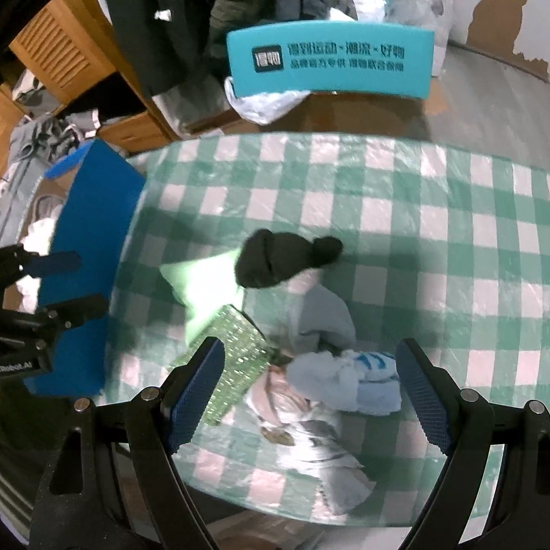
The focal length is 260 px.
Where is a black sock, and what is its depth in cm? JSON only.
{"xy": [286, 260], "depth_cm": 21.6}
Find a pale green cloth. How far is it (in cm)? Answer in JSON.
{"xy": [203, 284], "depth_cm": 24.2}
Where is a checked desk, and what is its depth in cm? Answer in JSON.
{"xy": [470, 203], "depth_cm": 23.2}
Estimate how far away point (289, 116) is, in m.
0.447
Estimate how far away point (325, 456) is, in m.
0.156
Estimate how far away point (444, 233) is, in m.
0.233
